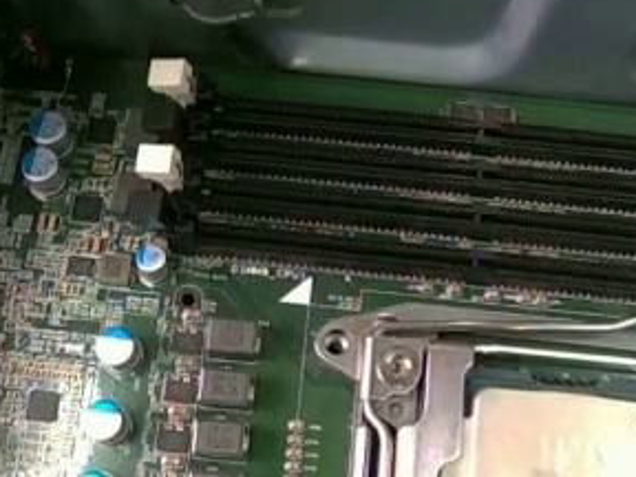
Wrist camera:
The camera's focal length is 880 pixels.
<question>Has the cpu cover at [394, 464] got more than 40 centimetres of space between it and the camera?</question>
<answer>No</answer>
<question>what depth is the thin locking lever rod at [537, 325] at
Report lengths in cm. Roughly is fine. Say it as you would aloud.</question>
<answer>Eighteen centimetres</answer>
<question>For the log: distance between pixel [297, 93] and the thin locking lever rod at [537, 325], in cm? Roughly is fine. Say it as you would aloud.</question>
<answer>Seven centimetres</answer>
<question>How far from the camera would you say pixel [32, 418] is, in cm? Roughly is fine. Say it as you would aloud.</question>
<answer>Seventeen centimetres</answer>
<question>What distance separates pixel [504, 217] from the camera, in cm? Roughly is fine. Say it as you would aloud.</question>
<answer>Nineteen centimetres</answer>
